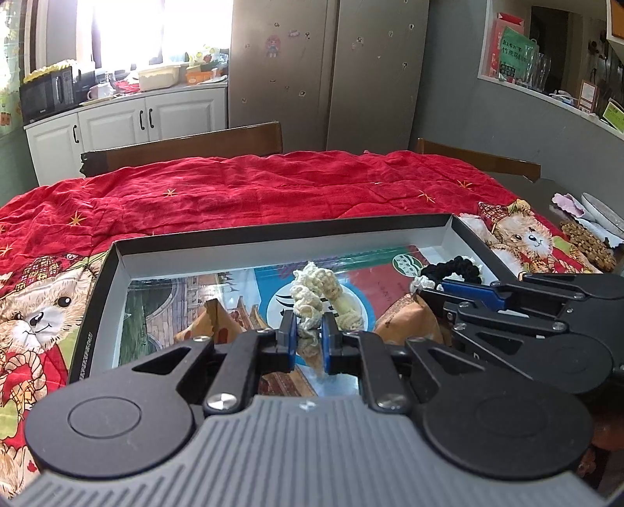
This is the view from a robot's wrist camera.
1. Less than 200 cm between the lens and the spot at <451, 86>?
yes
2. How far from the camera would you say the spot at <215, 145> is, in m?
I'd estimate 0.571 m.
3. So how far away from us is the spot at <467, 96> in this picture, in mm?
Around 1016 mm.
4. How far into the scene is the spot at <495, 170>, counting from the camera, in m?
Around 0.676 m.
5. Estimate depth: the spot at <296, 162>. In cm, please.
It's 42.3 cm away.
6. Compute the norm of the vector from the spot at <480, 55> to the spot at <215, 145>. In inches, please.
Best guess: 45.1 in.
